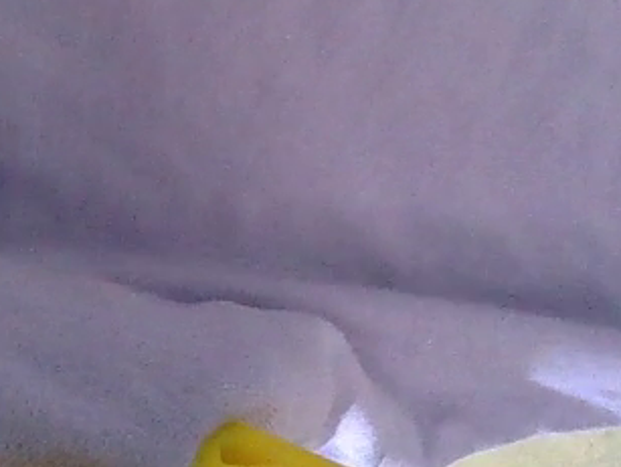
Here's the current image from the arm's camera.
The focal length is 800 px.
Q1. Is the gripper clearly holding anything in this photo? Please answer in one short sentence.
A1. No object can be clearly seen held in the gripper.

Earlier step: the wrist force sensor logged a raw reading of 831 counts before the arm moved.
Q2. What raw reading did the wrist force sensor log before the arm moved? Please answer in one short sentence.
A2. The wrist force sensor logged a raw reading of 831 counts.

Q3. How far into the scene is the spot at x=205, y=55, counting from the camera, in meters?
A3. 0.191

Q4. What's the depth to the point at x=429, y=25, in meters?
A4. 0.227

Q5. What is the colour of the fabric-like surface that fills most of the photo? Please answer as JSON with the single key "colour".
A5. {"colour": "greyish purple"}

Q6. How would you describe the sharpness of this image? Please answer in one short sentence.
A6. The image is rather soft and grainy, with little fine detail.

